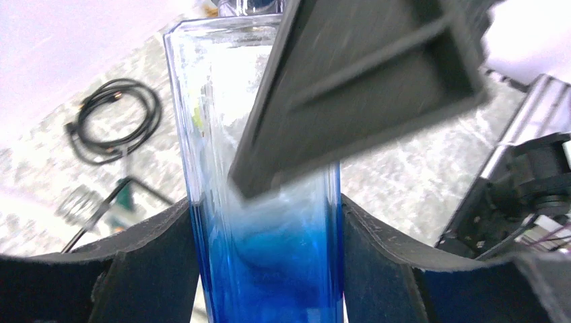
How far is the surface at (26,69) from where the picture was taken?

509 mm

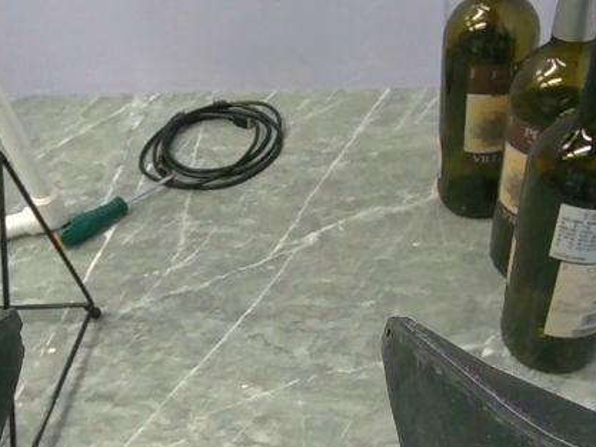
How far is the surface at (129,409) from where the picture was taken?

522 mm

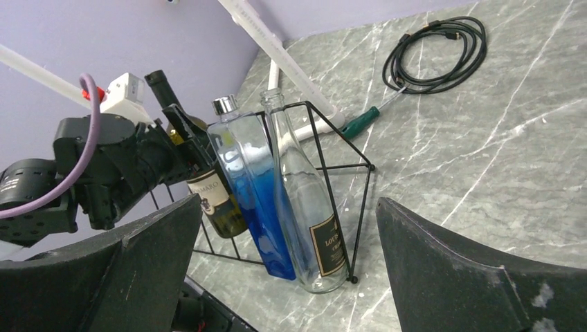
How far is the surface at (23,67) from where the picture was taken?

502 mm

